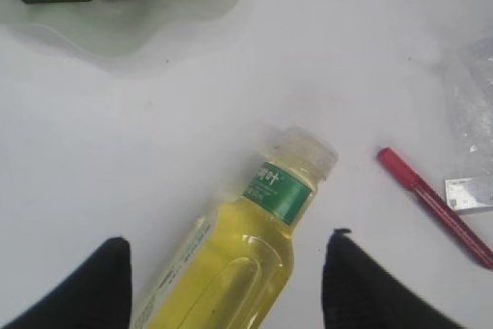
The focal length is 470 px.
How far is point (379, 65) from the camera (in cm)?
36.3
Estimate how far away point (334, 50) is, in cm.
35.8
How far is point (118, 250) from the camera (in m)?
0.108
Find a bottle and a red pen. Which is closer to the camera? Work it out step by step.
Bottle: at (196, 322), depth ≈ 28.4 cm
Red pen: at (389, 158), depth ≈ 35.3 cm
Compare the depths: 28.4 < 35.3
Closer: bottle
